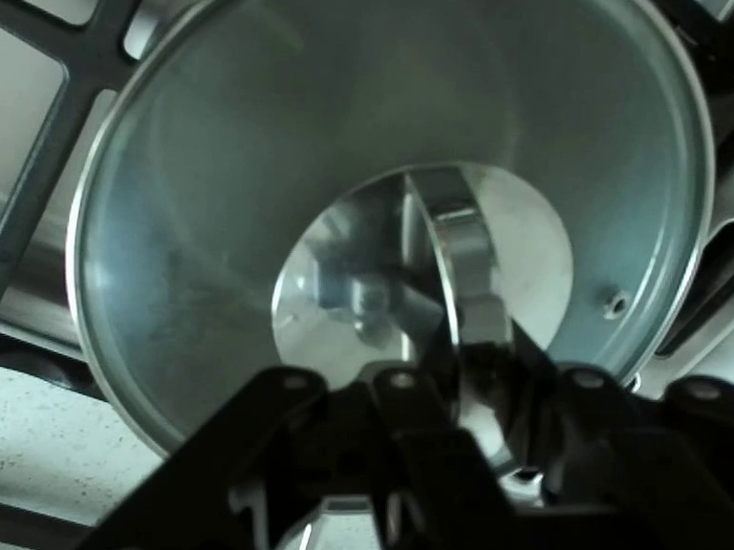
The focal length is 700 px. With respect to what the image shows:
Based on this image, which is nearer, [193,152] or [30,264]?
[193,152]

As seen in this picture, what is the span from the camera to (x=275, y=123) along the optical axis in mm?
171

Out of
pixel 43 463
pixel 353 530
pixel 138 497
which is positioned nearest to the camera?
pixel 138 497

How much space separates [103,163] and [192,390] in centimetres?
6.9

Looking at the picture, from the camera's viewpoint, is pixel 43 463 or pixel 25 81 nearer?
pixel 25 81

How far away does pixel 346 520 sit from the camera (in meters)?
0.12

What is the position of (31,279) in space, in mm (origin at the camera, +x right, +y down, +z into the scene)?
(-159, 2, 326)

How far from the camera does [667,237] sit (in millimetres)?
207

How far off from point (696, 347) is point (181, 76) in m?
0.29

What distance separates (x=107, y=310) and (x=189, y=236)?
2.9 centimetres

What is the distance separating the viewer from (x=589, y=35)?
0.581ft

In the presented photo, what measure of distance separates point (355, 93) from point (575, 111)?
59mm

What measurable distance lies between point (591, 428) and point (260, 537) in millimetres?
53

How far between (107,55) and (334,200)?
4.69 inches

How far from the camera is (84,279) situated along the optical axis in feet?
0.57

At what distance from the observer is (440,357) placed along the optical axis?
150mm

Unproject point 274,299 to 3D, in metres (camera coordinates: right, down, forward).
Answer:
(-0.025, 0.007, 0.190)

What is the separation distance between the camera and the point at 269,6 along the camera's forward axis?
0.516 ft

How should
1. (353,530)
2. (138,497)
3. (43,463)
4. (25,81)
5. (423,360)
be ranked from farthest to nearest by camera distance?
(43,463)
(25,81)
(423,360)
(353,530)
(138,497)

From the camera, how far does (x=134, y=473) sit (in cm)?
39.6

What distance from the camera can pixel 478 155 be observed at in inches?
7.27

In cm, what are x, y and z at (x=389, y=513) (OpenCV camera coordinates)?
(0.3, 3.8, 11.0)

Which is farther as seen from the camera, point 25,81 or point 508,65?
point 25,81
